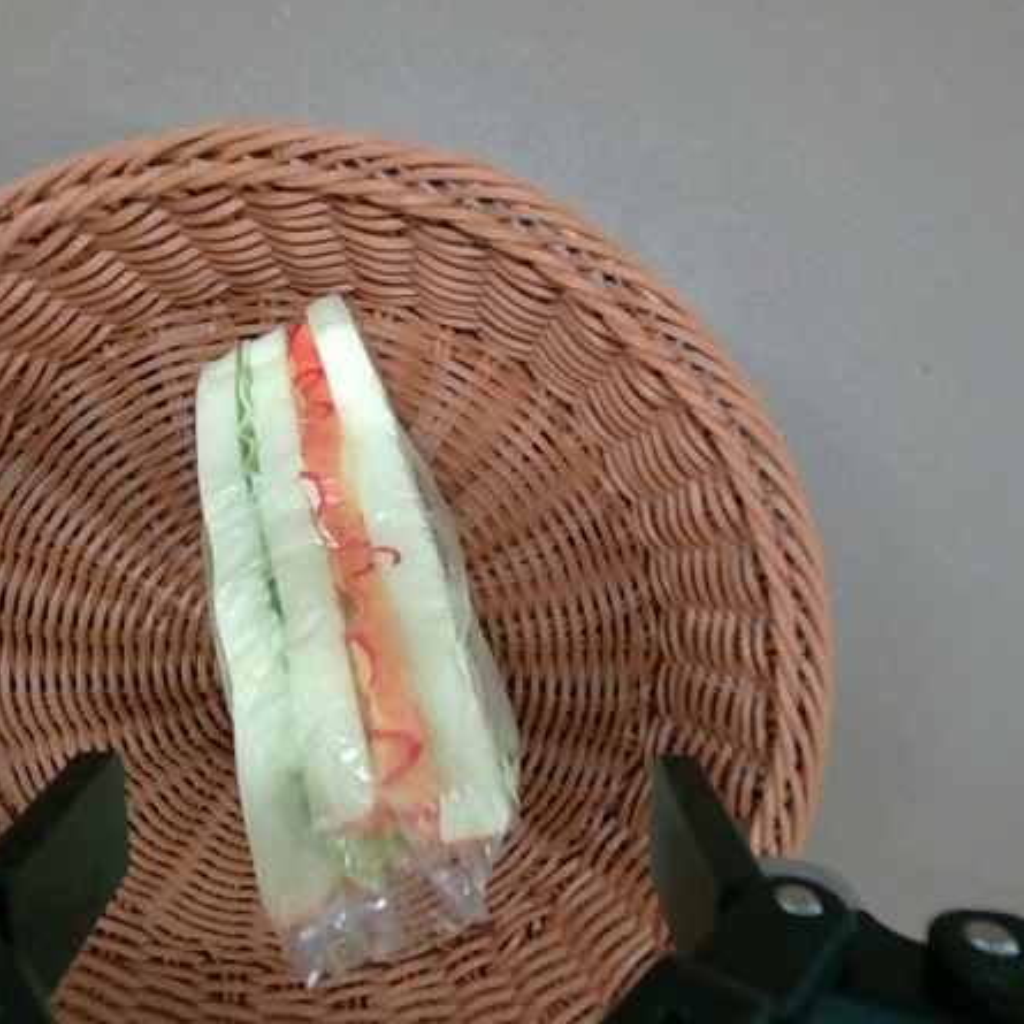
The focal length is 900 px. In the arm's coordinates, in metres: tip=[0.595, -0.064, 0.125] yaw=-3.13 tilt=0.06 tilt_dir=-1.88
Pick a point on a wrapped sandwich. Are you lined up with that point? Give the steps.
Wrapped sandwich: at (348, 633)
Spot straight below the gripper: (396, 766)
Gap right in the picture: about -0.010 m
Gap up in the picture: about 0.020 m
Picture right, in the arm's axes = (cos(yaw), sin(yaw)) = (cos(-3.13), sin(-3.13)) = (-1.000, -0.012)
Picture up, in the arm's axes = (-sin(yaw), cos(yaw)) = (0.012, -1.000)
Move = gap right * picture right + gap up * picture up = -0.010 * (-1.000, -0.012) + 0.020 * (0.012, -1.000) = (0.010, -0.020) m
New position = tip + move = (0.595, -0.064) + (0.010, -0.020) = (0.605, -0.084) m
Distance to move = sqrt(0.010^2 + (-0.020)^2) = 0.022 m
Lined up (within 0.02 m)? 0.022 >= 0.02, so no
